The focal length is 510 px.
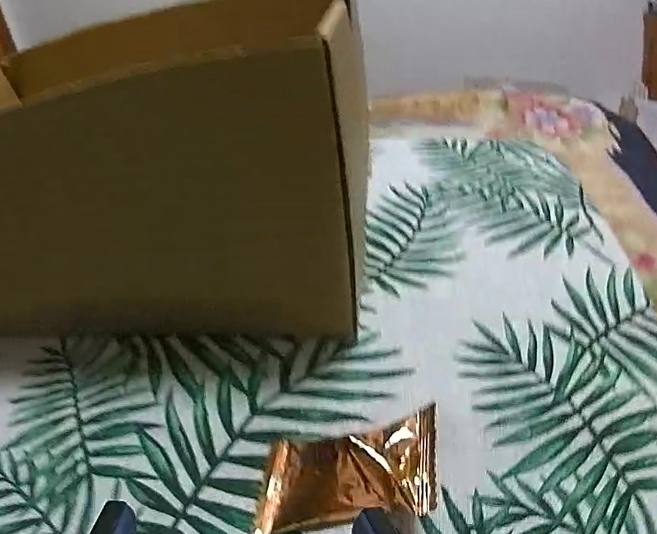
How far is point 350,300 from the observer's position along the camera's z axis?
19.9cm

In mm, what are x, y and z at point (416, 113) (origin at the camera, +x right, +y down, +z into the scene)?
(206, -355, 1112)

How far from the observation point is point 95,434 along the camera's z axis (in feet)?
0.58

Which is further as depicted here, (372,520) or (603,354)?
(603,354)

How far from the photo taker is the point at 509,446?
0.538 feet

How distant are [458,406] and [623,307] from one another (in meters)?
0.11

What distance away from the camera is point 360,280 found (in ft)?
0.69

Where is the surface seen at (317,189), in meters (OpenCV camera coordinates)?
(-0.003, -0.026, 0.167)

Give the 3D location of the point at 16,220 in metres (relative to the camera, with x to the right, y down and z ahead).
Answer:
(-0.125, -0.025, 0.180)

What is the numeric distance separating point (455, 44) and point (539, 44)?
0.34 meters

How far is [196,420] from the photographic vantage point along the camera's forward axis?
179 millimetres

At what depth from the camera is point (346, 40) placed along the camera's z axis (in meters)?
0.20

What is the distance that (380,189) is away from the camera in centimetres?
31.3

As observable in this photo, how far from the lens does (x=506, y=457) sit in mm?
161

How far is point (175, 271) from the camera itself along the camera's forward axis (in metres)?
0.20

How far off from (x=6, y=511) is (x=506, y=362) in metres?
0.21

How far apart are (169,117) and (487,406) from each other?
0.15 m

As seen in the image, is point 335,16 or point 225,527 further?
point 335,16

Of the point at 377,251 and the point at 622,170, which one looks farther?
the point at 622,170

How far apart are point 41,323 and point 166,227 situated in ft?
0.33

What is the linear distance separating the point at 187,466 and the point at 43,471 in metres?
0.06

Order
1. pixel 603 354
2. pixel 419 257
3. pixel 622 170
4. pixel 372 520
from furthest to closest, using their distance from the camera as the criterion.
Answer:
1. pixel 622 170
2. pixel 419 257
3. pixel 603 354
4. pixel 372 520

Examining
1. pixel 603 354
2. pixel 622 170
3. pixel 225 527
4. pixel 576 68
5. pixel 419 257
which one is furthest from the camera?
pixel 576 68
